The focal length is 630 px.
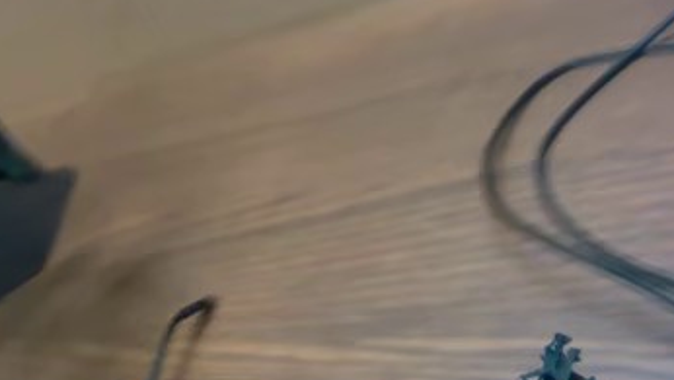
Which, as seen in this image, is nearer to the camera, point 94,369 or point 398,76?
point 94,369

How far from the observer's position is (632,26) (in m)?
0.453

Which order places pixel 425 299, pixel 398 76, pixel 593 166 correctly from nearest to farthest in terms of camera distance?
pixel 425 299, pixel 593 166, pixel 398 76

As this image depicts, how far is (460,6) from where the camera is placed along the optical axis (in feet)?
1.815

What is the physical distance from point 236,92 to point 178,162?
0.313 ft

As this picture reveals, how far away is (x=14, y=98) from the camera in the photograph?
80.9 centimetres

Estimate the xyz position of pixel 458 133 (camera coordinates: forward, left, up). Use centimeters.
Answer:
(44.2, -7.9, 3.8)

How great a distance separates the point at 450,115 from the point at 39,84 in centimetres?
57.8

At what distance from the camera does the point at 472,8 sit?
1.780 feet

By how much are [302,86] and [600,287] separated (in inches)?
12.15

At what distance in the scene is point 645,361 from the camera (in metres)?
0.297

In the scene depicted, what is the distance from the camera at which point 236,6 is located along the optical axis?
2.140 feet

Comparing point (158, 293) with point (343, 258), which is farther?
point (158, 293)

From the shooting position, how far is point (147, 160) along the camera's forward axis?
0.571 meters

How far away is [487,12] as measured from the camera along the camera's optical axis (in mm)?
529

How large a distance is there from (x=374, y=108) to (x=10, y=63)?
53.5cm

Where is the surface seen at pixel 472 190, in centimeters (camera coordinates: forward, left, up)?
(40.2, -7.9, 0.0)

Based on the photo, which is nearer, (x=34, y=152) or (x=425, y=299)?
(x=425, y=299)

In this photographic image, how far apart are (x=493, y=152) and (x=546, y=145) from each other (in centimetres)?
3.0

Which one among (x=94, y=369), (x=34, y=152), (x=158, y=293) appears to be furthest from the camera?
(x=34, y=152)

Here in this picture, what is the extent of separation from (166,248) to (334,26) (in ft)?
0.914

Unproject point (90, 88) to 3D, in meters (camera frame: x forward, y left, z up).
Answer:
(0.741, 0.304, 0.125)

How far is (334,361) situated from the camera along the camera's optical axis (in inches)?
13.73
